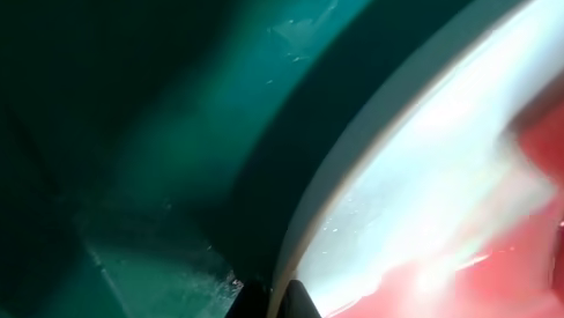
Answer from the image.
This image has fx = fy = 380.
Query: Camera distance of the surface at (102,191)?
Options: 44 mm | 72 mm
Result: 72 mm
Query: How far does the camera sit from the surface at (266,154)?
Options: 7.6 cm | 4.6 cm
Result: 7.6 cm
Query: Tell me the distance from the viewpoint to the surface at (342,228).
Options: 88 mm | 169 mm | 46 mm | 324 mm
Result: 88 mm
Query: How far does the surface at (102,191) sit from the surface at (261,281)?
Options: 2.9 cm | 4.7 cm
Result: 4.7 cm
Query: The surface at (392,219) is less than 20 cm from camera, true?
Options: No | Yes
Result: Yes
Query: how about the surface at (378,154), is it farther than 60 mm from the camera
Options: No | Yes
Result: Yes
